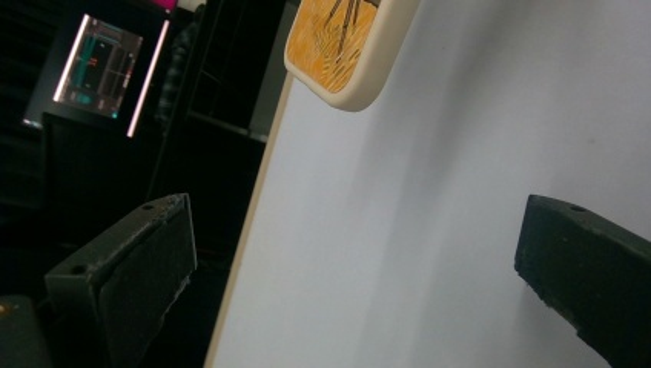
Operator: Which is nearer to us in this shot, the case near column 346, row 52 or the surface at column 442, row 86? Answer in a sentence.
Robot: Depth-wise, of the case near column 346, row 52 and the surface at column 442, row 86, the nearer is the case near column 346, row 52.
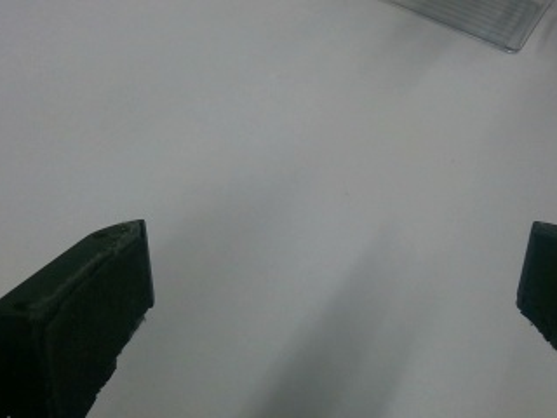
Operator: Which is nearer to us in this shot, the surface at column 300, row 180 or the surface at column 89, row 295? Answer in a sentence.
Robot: Depth-wise, of the surface at column 300, row 180 and the surface at column 89, row 295, the nearer is the surface at column 89, row 295.
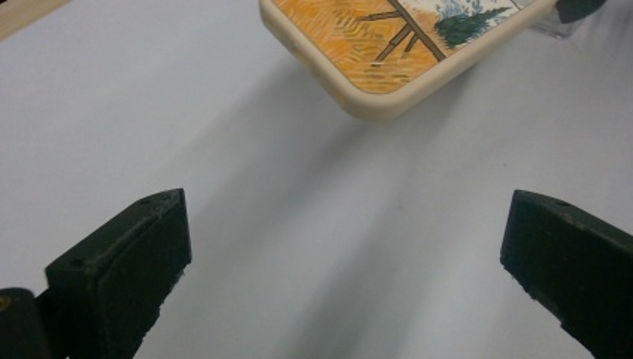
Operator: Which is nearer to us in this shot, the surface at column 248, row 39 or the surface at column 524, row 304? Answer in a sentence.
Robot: Depth-wise, of the surface at column 248, row 39 and the surface at column 524, row 304, the nearer is the surface at column 524, row 304.
